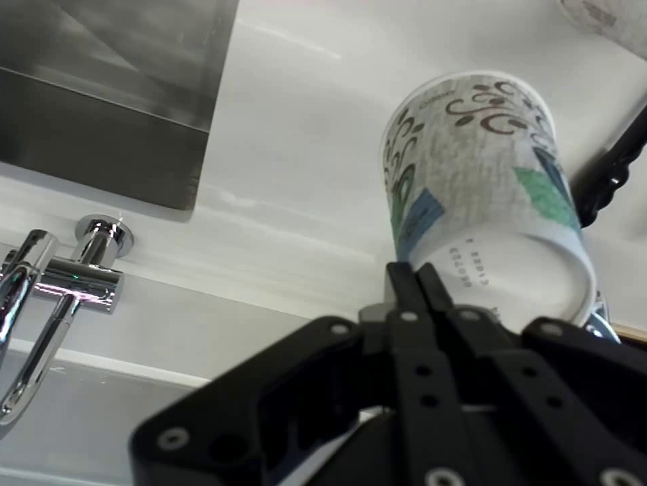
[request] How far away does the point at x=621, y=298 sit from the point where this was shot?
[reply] 52.8 cm.
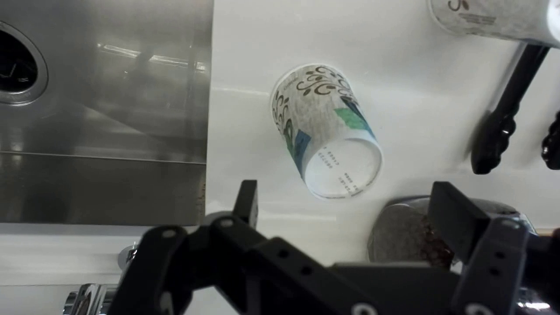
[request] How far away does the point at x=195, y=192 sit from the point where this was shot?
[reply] 48.8 cm.
